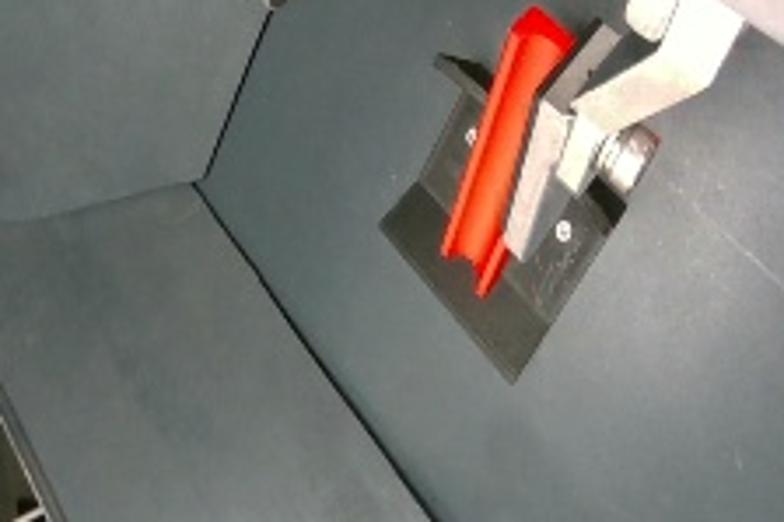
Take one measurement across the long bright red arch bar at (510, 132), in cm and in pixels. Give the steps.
True span ≈ 14.5 cm
Edges: (471, 260), (547, 15)
Apparent span = √((547 - 471)² + (260 - 15)²) = 257 px
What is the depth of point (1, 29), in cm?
43.7
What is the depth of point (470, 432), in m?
0.40
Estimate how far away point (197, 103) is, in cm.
48.1
